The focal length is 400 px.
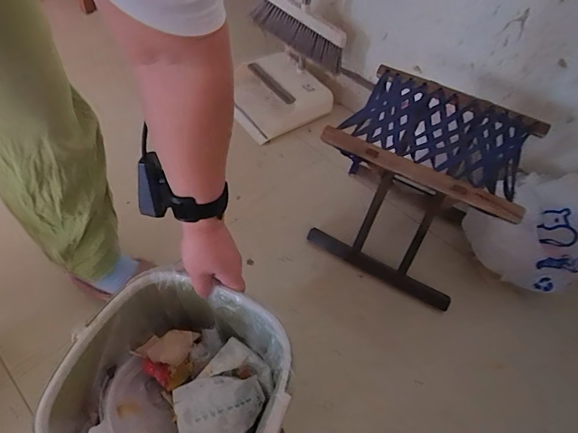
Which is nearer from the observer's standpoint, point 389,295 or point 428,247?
point 389,295

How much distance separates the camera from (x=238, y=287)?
50.1cm

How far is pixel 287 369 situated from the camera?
1.470 feet

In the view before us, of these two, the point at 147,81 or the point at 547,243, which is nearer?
the point at 147,81

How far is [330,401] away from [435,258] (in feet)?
1.366

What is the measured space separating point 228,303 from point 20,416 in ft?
1.455

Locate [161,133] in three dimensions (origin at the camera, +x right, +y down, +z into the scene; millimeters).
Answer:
(-117, -76, 365)

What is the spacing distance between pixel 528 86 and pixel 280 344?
67.7 cm

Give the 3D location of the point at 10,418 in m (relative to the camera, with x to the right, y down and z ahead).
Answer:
(-0.449, 0.326, 0.639)

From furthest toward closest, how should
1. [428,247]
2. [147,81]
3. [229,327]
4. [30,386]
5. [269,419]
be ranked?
[428,247], [30,386], [229,327], [269,419], [147,81]

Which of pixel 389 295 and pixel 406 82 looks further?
pixel 389 295

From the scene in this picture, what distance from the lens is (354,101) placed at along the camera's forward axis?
106.9 cm

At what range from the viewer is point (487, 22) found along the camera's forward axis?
0.762 m

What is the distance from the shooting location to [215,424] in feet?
1.601

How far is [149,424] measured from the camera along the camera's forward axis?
47.3 cm

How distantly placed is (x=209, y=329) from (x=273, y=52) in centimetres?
88.2

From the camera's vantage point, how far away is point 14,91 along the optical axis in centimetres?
41.2

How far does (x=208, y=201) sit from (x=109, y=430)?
285 mm

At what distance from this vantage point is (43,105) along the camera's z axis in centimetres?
43.7

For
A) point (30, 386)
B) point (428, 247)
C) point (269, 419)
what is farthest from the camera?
point (428, 247)

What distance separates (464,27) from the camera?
0.852 m

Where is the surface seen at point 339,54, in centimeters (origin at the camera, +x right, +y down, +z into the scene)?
(12.9, -41.7, 101.8)

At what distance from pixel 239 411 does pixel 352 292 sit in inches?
14.99
